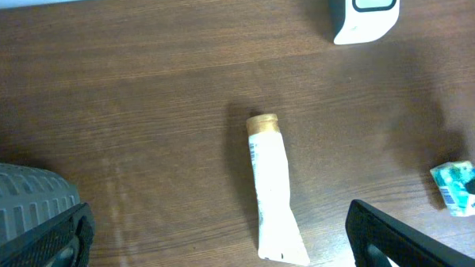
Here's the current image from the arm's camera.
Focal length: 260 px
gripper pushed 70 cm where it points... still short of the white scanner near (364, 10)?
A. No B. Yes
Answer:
A. No
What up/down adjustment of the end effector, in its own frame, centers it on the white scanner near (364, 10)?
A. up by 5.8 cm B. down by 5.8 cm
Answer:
A. up by 5.8 cm
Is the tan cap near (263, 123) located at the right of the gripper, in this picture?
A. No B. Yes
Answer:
B. Yes
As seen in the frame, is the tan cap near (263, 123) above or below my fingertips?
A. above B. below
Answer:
A. above
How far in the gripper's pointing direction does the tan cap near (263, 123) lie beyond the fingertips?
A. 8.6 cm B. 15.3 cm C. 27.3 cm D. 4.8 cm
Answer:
C. 27.3 cm
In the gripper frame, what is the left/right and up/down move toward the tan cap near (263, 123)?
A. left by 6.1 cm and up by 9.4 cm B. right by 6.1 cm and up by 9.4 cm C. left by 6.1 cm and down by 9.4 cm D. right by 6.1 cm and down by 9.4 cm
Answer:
D. right by 6.1 cm and down by 9.4 cm
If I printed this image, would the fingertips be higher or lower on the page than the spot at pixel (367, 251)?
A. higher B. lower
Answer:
A. higher
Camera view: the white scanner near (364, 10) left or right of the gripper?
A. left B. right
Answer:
B. right
